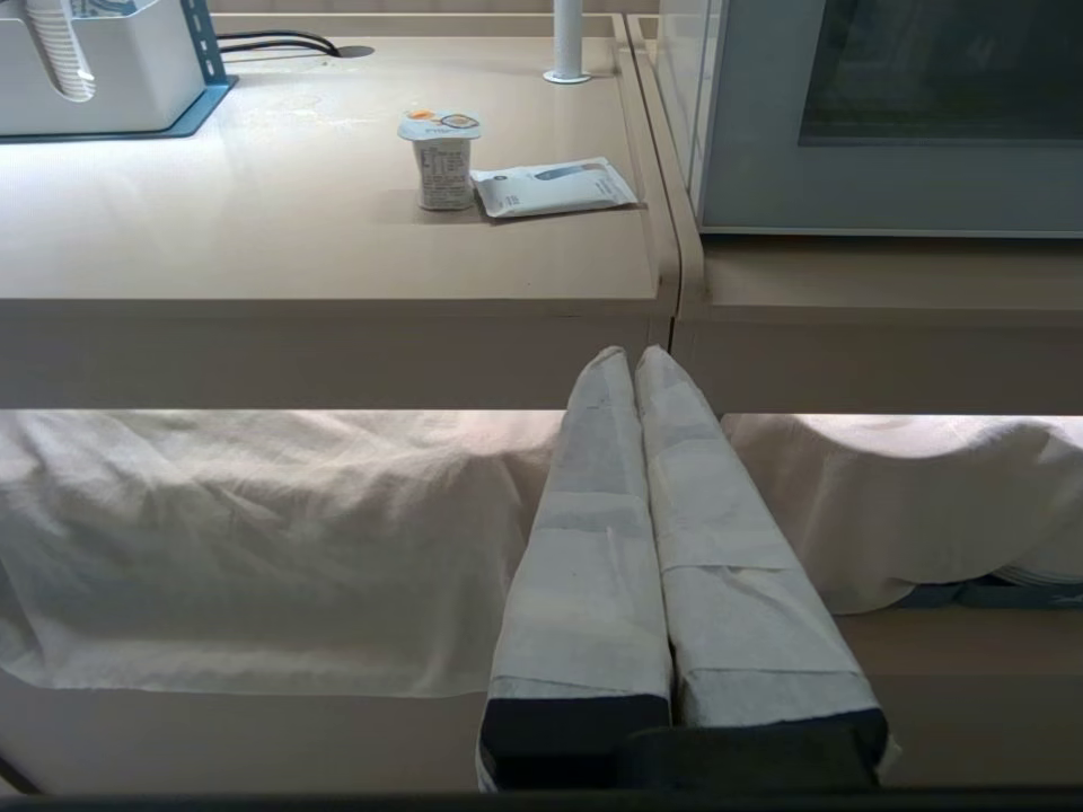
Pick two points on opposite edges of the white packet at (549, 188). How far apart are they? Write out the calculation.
Real size ≈ 12.2 cm
Edge pixels: (480, 197), (623, 180)
Size in pixels = √((623 - 480)² + (197 - 180)²) = 144 px
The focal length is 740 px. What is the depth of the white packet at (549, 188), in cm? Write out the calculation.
Distance = focal length × real size / size in pixels = 740 × 12.2 / 144 = 62.7 cm
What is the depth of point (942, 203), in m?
0.514
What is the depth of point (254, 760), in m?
0.939
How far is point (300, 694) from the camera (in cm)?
81.9
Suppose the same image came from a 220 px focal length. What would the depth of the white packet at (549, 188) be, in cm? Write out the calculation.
Distance = focal length × real size / size in pixels = 220 × 12.2 / 144 = 18.6 cm
